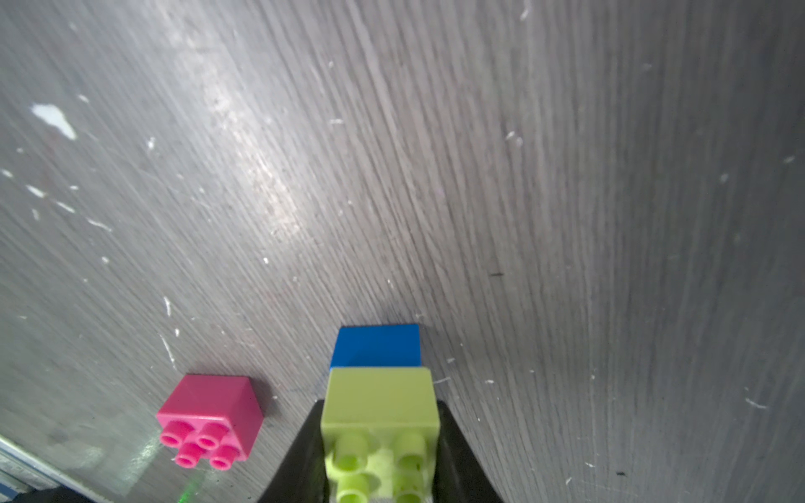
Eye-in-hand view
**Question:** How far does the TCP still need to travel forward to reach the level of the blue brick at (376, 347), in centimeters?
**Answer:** 1.6

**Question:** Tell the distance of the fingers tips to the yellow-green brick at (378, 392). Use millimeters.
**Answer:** 15

